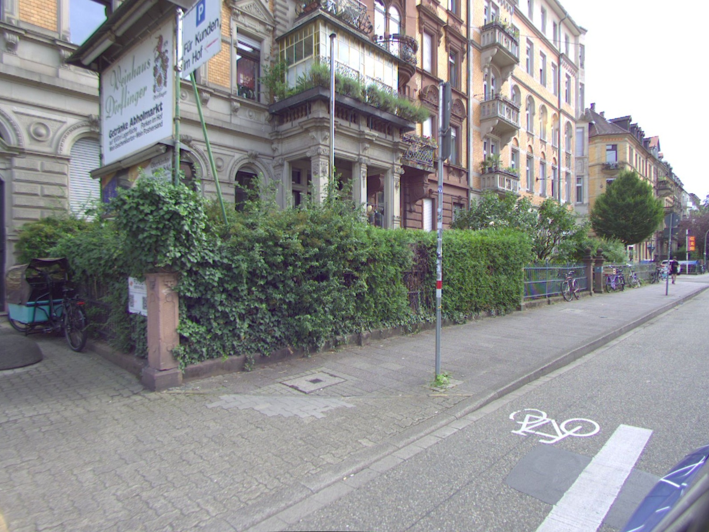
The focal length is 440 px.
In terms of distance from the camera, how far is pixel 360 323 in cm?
751

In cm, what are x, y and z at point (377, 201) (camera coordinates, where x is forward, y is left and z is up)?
(1754, -88, 247)

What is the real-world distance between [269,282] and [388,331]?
2798 millimetres

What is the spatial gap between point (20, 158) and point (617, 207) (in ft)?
140

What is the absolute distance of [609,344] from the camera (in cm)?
868

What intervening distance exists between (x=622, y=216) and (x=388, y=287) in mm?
38377

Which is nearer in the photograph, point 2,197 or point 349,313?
point 349,313

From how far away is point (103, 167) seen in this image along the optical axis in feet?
20.8

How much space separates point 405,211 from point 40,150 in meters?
13.5

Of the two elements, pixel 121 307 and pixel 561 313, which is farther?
pixel 561 313

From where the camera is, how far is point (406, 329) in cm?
844

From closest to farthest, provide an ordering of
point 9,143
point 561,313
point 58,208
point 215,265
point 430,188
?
1. point 215,265
2. point 9,143
3. point 58,208
4. point 561,313
5. point 430,188

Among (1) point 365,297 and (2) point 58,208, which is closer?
(1) point 365,297

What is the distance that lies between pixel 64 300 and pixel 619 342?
389 inches

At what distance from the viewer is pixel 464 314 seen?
33.4 ft

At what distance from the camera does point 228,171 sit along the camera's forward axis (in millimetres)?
12393

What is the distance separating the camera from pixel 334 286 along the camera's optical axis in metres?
6.66

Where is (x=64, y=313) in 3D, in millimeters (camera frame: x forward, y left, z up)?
(6351, 4388, -692)

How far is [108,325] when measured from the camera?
5.90 m

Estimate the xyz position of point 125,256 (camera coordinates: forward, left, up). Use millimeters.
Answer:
(4590, 2483, 98)

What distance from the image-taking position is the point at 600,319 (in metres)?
11.1

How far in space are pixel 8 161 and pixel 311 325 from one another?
745cm

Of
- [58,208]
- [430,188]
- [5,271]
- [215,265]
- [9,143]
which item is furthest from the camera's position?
[430,188]
